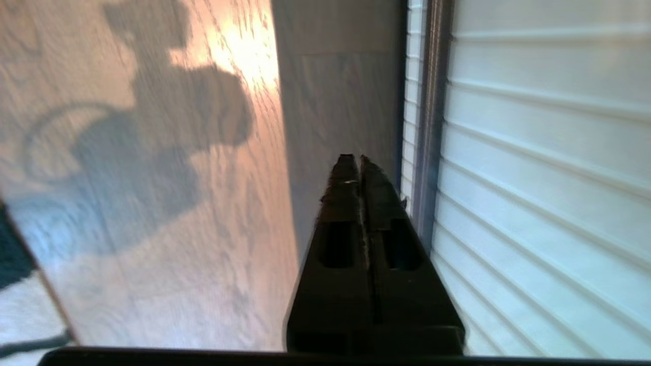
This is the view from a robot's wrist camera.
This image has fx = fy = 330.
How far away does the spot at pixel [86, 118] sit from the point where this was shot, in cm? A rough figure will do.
Roughly 36 cm.
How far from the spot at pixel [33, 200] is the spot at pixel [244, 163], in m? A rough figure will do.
About 0.24 m apart.
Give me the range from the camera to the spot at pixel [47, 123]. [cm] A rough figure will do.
35 cm from the camera.
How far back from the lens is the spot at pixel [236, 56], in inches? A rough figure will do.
The camera is 15 in from the spot at pixel [236, 56].
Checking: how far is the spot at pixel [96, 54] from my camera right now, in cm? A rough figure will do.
34 cm or so.
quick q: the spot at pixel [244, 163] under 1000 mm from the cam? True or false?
true
